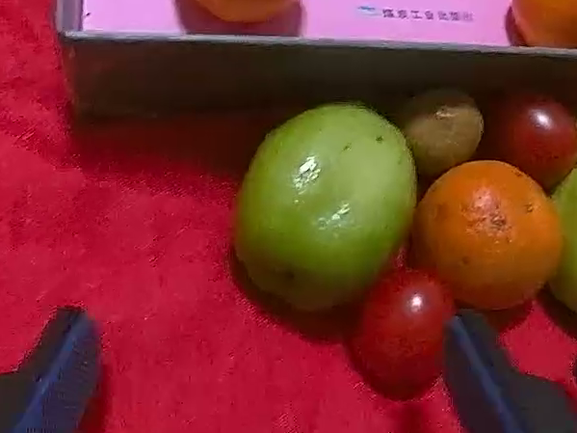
Input: What is the camera-frame offset (left/right, up/down, forward/back) of the cherry tomato seen at (397, 344) relative to the big green fruit seen at (327, 192)? Measure in m.
Output: 0.018 m to the right; 0.038 m down; 0.005 m forward
Input: In this gripper camera view, is the big green fruit seen at (327, 192) too wide to fit between fingers that open to 0.02 m? (yes/no)
Output: yes
